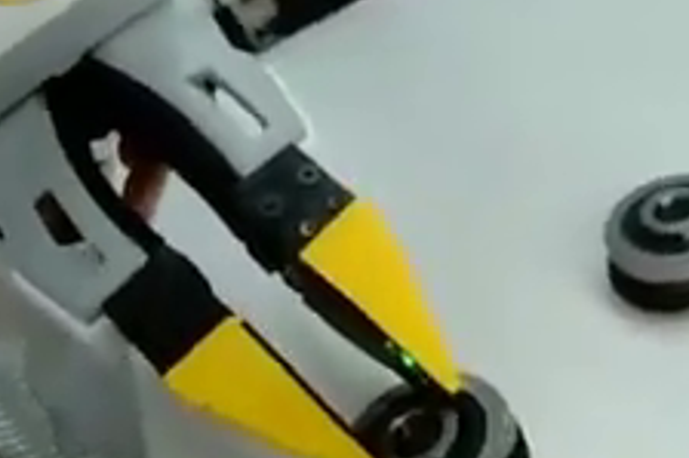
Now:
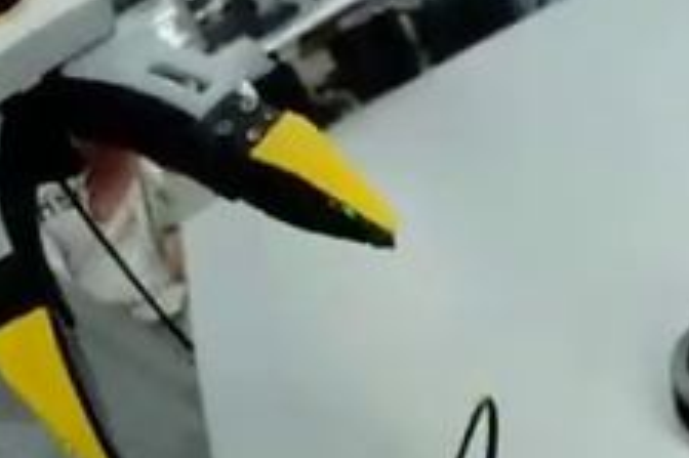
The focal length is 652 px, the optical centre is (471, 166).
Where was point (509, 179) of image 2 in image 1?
[444, 85]
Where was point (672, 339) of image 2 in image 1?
[606, 206]
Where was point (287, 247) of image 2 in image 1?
hidden
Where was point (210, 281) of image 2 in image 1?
hidden
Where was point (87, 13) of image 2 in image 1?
moved
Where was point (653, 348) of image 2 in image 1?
[585, 228]
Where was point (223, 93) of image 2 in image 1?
moved
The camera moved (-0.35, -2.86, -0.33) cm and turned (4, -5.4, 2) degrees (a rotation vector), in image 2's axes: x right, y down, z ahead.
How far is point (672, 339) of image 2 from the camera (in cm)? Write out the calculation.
In image 1: (606, 206)
Lens distortion: too large to triangulate
Depth by eye ~ 20.9 cm
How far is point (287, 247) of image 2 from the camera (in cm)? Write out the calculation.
In image 1: hidden, so can't triangulate
Depth by eye ~ 42.4 cm
